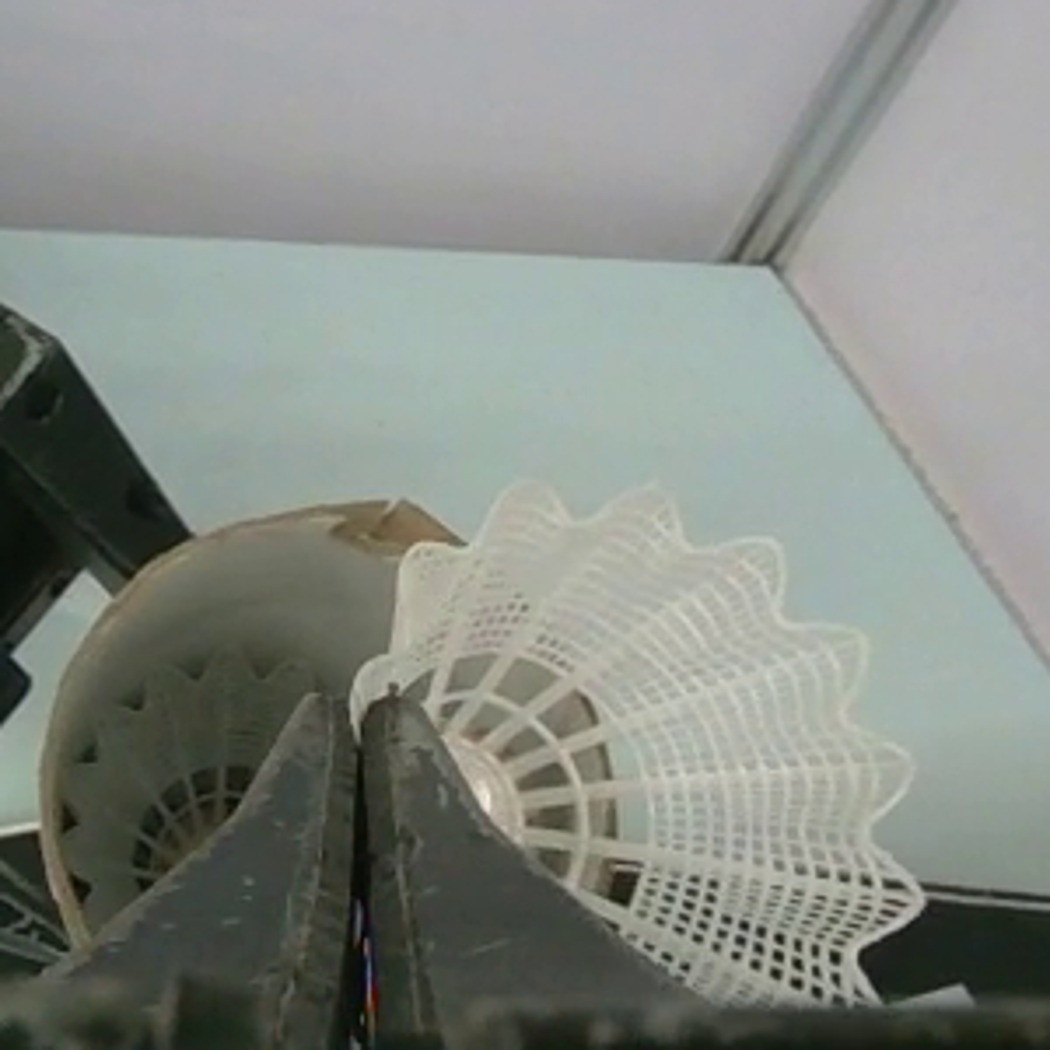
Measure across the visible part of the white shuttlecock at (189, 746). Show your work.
Actual size: about 3.7 cm
Endpoints: (61, 853), (290, 662)
Size in the image = sqrt((290 - 61)^2 + (853 - 662)^2) = 298 px
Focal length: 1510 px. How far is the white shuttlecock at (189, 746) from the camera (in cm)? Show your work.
Depth = focal length * actual size / size in the image = 1510 * 3.7 / 298 = 18.7 cm
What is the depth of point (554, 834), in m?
0.15
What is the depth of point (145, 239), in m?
0.81
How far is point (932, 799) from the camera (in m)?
0.72
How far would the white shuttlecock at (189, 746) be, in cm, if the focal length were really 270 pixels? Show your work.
Depth = focal length * actual size / size in the image = 270 * 3.7 / 298 = 3.4 cm
